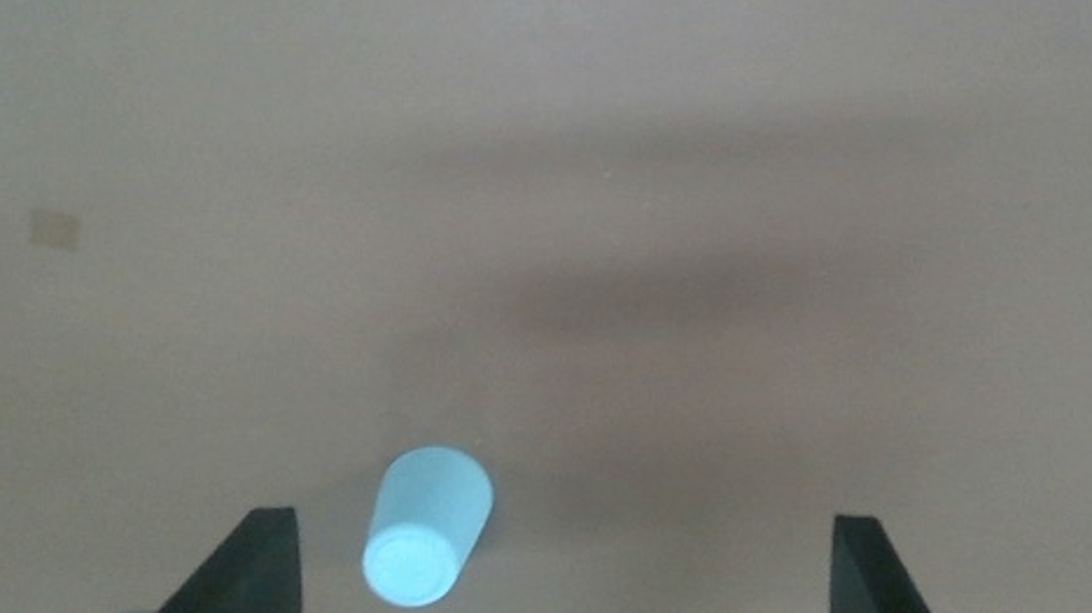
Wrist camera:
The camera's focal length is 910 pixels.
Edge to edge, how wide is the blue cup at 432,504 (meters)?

In reality, the blue cup at 432,504 is 0.066 meters wide.

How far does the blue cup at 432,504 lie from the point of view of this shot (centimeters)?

The z-distance from the camera to the blue cup at 432,504 is 55.1 centimeters.

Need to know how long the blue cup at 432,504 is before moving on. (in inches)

Lengthwise, the blue cup at 432,504 comes in at around 4.0 inches.

